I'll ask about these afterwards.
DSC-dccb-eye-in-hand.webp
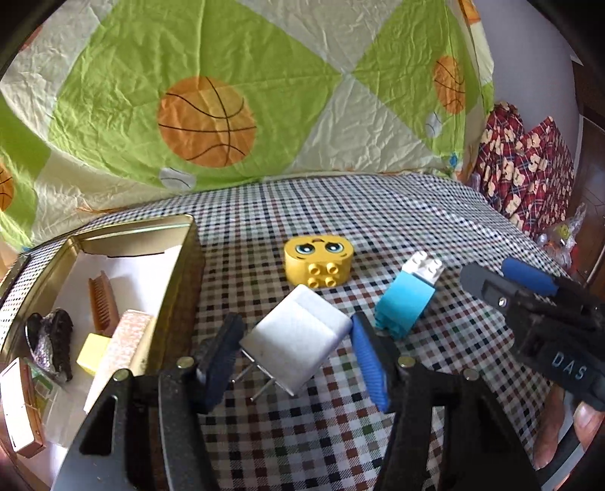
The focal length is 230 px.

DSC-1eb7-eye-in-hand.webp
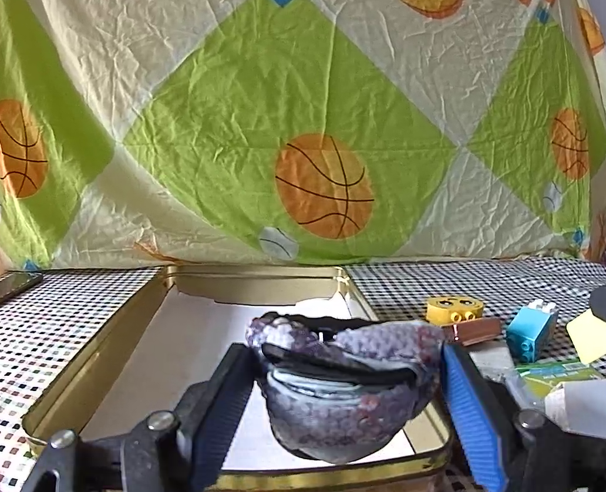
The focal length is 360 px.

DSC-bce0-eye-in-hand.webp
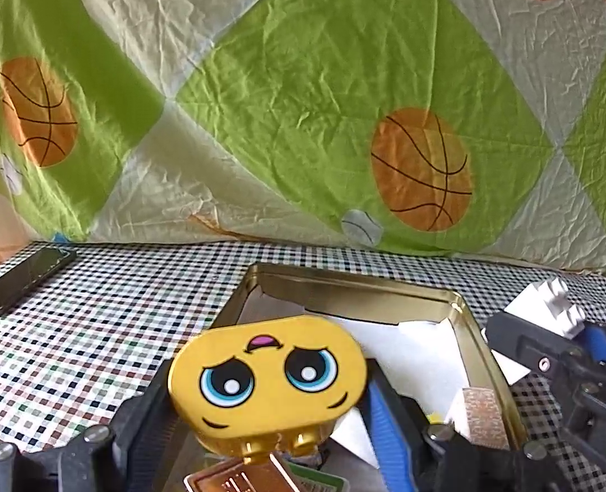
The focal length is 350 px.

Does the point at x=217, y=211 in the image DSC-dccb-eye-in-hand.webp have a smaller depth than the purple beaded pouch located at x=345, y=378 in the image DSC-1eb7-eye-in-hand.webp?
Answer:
No
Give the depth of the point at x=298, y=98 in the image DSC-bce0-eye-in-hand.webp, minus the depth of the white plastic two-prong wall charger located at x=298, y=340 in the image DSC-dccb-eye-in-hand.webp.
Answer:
26.8cm
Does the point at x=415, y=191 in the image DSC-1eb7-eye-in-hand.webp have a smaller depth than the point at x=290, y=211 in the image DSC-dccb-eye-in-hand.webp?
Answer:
No
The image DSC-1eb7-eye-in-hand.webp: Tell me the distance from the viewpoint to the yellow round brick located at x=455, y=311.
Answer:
32.4cm
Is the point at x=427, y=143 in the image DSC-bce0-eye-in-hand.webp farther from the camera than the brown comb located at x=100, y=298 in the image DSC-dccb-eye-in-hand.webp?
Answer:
Yes
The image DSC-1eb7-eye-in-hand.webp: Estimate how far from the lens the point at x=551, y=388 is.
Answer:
18.6cm
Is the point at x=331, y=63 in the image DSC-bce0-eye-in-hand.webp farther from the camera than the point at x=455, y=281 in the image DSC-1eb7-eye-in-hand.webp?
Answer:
No
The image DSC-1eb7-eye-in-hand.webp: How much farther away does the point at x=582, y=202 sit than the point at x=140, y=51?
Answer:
17.1cm
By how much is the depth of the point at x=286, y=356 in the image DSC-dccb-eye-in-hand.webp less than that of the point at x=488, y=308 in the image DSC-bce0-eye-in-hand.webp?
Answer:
27.3cm
